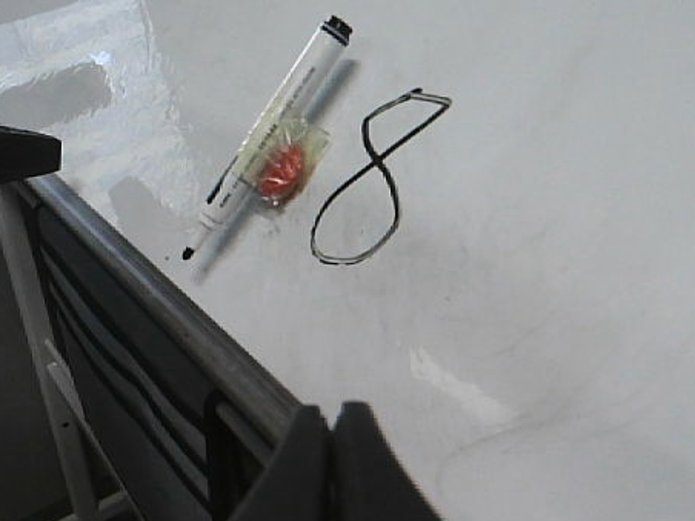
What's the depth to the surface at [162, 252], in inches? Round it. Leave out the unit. 17
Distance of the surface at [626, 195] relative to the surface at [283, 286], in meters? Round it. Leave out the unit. 0.16
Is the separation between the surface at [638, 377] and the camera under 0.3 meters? yes
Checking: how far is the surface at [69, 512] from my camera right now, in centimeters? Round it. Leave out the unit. 133
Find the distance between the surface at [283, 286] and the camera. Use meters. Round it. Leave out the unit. 0.35
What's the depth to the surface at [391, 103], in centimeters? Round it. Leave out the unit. 34
